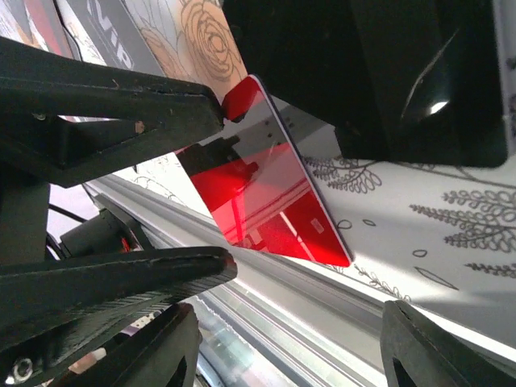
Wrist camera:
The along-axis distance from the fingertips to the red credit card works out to 3.0cm.
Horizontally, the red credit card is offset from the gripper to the left.
